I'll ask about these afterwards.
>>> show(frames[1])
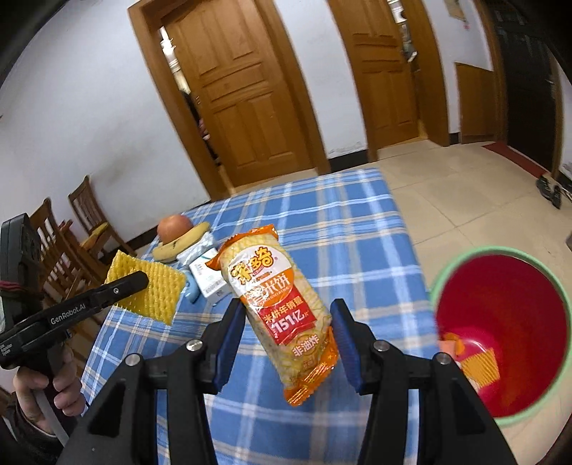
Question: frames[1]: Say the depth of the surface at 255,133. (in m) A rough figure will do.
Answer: 1.67 meters

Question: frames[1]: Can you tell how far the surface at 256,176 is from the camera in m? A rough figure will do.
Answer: 1.94 meters

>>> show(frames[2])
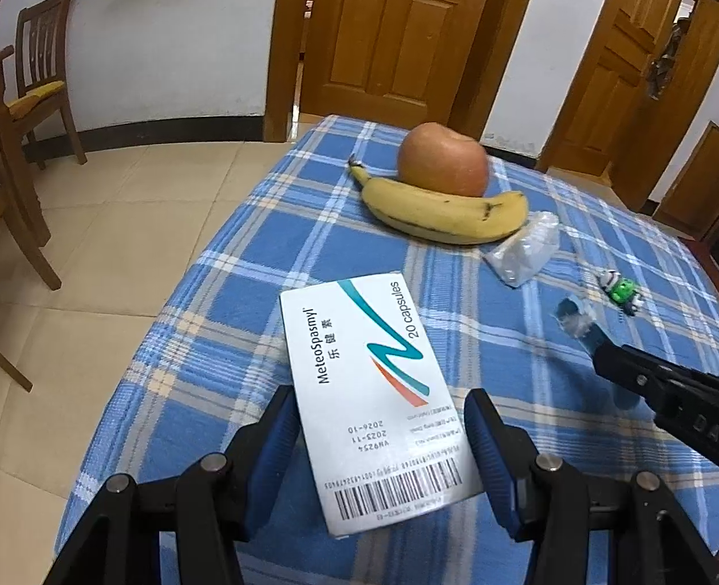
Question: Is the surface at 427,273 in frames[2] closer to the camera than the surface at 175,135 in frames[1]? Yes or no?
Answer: yes

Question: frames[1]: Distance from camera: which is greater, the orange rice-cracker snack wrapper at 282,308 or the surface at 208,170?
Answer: the surface at 208,170

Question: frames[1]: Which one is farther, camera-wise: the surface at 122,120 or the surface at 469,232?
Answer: the surface at 122,120

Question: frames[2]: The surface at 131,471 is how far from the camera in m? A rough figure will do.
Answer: 0.12 meters

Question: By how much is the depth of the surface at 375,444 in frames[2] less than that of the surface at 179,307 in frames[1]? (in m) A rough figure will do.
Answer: 0.20 meters

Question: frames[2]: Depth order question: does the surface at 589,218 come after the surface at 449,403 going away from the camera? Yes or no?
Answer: yes

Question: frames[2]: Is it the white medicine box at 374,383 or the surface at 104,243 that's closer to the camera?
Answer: the white medicine box at 374,383

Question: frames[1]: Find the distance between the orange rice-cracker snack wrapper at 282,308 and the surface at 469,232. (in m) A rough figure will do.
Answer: 1.21 meters

